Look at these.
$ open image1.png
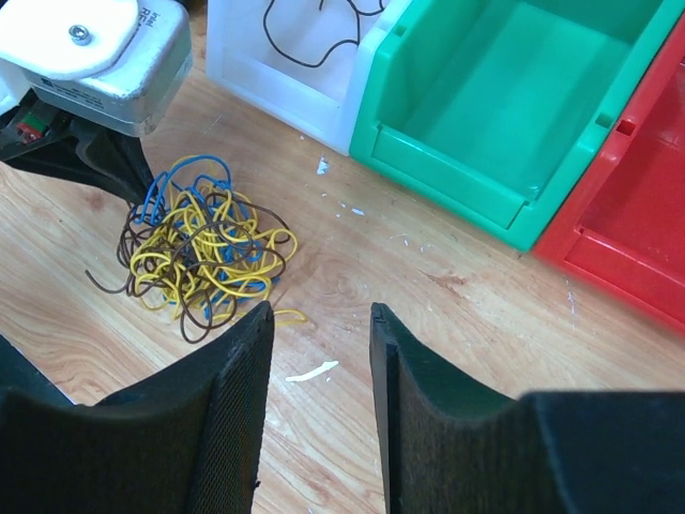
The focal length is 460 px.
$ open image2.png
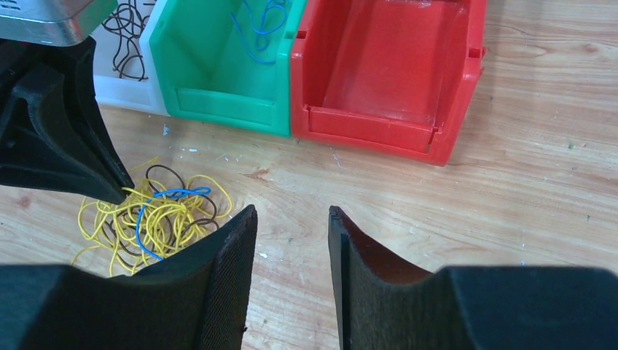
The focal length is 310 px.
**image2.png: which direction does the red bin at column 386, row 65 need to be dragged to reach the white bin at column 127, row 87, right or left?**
left

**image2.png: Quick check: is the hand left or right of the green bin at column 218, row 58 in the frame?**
right

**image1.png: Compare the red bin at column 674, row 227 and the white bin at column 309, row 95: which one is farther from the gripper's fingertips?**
red bin

